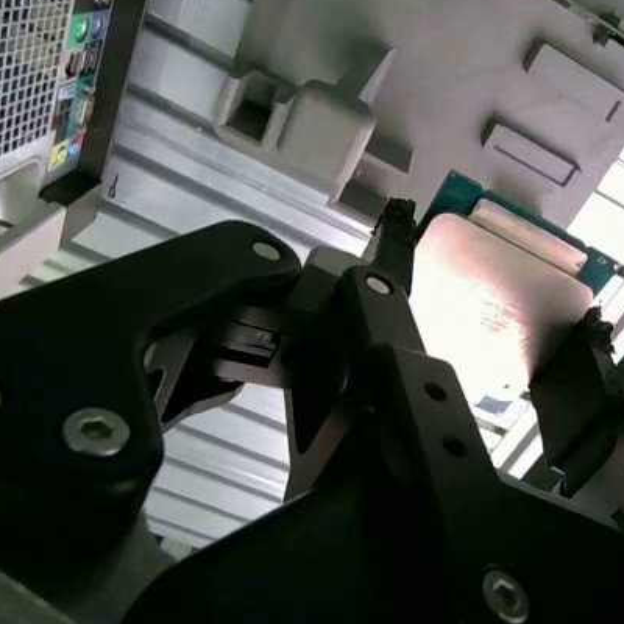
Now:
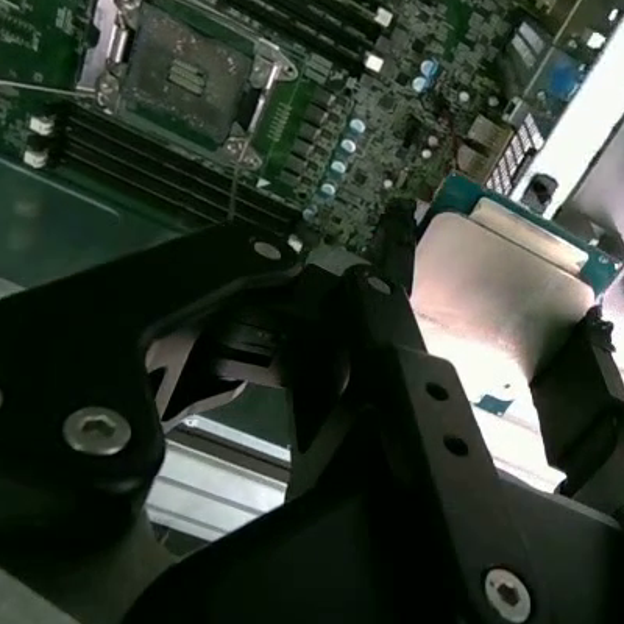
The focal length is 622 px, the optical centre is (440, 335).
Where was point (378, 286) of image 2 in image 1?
on the gripper
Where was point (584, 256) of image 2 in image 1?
moved
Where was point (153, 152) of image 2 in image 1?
out of view
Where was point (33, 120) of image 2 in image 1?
out of view
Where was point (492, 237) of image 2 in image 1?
moved
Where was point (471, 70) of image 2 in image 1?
out of view
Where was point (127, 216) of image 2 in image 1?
out of view
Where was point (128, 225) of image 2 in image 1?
out of view
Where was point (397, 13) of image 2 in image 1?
out of view
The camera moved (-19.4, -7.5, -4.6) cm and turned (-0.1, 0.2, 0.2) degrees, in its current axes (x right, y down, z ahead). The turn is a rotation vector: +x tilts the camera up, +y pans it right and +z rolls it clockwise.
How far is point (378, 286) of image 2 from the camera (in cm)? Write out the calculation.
Match in image 1: it moves with the camera, so can't triangulate
Estimated depth: about 10.9 cm
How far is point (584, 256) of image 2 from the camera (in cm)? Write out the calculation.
Match in image 1: it moved, so can't triangulate
Estimated depth: about 14.0 cm
